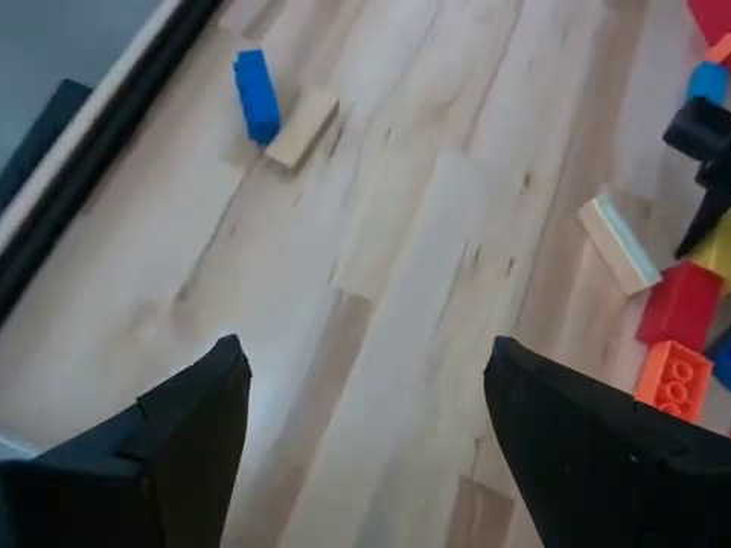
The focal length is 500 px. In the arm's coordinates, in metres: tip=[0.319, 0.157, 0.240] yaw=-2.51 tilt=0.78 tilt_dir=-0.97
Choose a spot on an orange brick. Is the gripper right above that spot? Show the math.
Orange brick: at (672, 385)
Where the gripper would land: (327, 455)
Gap right in the picture ≈ 0.232 m
Gap up in the picture ≈ 0.043 m
Picture right, in the arm's axes = (cos(yaw), sin(yaw)) = (cos(-2.51), sin(-2.51)) = (-0.807, -0.590)
Picture up, in the arm's axes = (-sin(yaw), cos(yaw)) = (0.590, -0.807)
Move = gap right * picture right + gap up * picture up = 0.232 * (-0.807, -0.590) + 0.043 * (0.590, -0.807) = (-0.162, -0.172) m
Target = tip + move = (0.319, 0.157) + (-0.162, -0.172) = (0.157, -0.015) m
Distance to move = sqrt((-0.162)^2 + (-0.172)^2) = 0.236 m
Lined up (within 0.02 m)? 0.236 >= 0.02, so no
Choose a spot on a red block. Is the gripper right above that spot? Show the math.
Red block: at (683, 303)
Where the gripper would land: (327, 455)
Gap right in the picture ≈ 0.247 m
Gap up in the picture ≈ 0.097 m
Picture right, in the arm's axes = (cos(yaw), sin(yaw)) = (cos(-2.51), sin(-2.51)) = (-0.807, -0.590)
Picture up, in the arm's axes = (-sin(yaw), cos(yaw)) = (0.590, -0.807)
Move = gap right * picture right + gap up * picture up = 0.247 * (-0.807, -0.590) + 0.097 * (0.590, -0.807) = (-0.142, -0.224) m
Target = tip + move = (0.319, 0.157) + (-0.142, -0.224) = (0.177, -0.067) m
Distance to move = sqrt((-0.142)^2 + (-0.224)^2) = 0.265 m
Lined up (within 0.02 m)? 0.265 >= 0.02, so no
